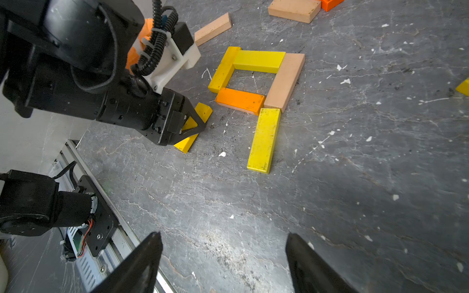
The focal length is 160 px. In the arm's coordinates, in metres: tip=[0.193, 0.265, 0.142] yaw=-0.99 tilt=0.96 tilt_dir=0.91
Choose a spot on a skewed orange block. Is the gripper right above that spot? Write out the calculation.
Skewed orange block: pixel (246, 102)
Spot straight below the gripper: (271, 232)
Error right in the picture: about -0.018 m
Error up in the picture: about 0.179 m
Picture right, in the arm's axes = (cos(yaw), sin(yaw)) = (cos(-0.99), sin(-0.99)) = (0.549, -0.836)
Picture up, in the arm's axes = (-sin(yaw), cos(yaw)) = (0.836, 0.549)
Move = error right * picture right + error up * picture up = -0.018 * (0.549, -0.836) + 0.179 * (0.836, 0.549) = (0.140, 0.113) m
Goal = tip + move = (0.193, 0.265) + (0.140, 0.113) = (0.333, 0.378) m
Length of the move = sqrt(0.140^2 + 0.113^2) = 0.180 m
Lined up (within 0.02 m)? 0.180 >= 0.02, so no
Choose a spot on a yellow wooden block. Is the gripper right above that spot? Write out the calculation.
Yellow wooden block: pixel (262, 61)
Spot straight below the gripper: (271, 232)
Error right in the picture: about 0.016 m (measured in the arm's xy plane; from this camera angle, the point appears left of the landing spot)
Error up in the picture: about 0.244 m
Picture right, in the arm's axes = (cos(yaw), sin(yaw)) = (cos(-0.99), sin(-0.99)) = (0.549, -0.836)
Picture up, in the arm's axes = (-sin(yaw), cos(yaw)) = (0.836, 0.549)
Move = error right * picture right + error up * picture up = 0.016 * (0.549, -0.836) + 0.244 * (0.836, 0.549) = (0.213, 0.121) m
Goal = tip + move = (0.193, 0.265) + (0.213, 0.121) = (0.406, 0.386) m
Length of the move = sqrt(0.213^2 + 0.121^2) = 0.245 m
Lined up (within 0.02 m)? 0.245 >= 0.02, so no
